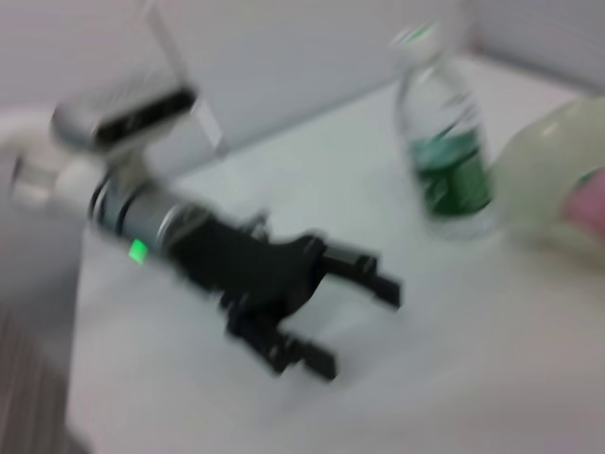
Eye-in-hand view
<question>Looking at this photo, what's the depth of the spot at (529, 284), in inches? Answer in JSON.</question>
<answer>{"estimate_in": 16.5}</answer>
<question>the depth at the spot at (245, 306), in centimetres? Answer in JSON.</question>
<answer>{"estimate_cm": 35.4}</answer>
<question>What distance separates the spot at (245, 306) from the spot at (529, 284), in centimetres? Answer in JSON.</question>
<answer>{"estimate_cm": 21.1}</answer>
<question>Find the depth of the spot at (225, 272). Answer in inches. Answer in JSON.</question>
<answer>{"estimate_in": 14.8}</answer>
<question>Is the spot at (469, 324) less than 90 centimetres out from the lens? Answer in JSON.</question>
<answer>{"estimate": true}</answer>
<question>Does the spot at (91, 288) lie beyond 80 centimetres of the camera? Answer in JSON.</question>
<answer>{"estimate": false}</answer>
